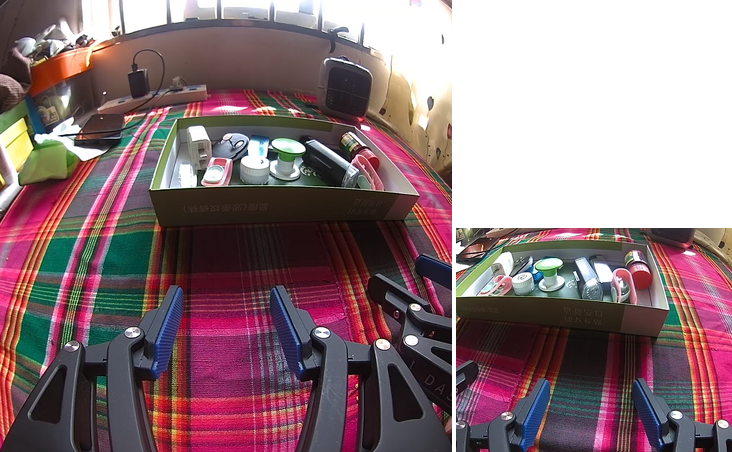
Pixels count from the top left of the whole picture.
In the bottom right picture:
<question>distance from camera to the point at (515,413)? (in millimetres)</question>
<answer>Maybe 74 mm.</answer>
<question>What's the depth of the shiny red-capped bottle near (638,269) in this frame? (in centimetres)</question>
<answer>That's 17.5 cm.</answer>
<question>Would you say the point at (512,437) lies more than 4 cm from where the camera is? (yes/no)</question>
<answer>yes</answer>
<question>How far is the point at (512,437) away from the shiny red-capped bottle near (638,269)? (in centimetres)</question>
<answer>Just about 18.9 cm.</answer>
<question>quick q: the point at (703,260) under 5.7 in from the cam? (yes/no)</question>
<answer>no</answer>
